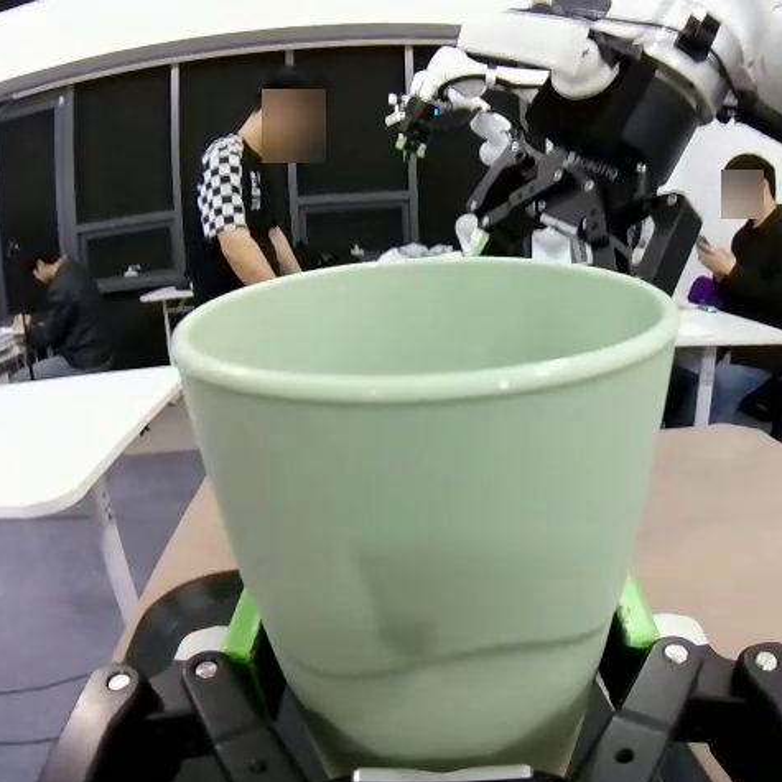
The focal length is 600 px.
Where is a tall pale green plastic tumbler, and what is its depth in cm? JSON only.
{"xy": [428, 432], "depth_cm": 6.5}
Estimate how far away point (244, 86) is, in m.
3.77
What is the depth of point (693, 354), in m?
1.78
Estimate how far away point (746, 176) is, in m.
2.27
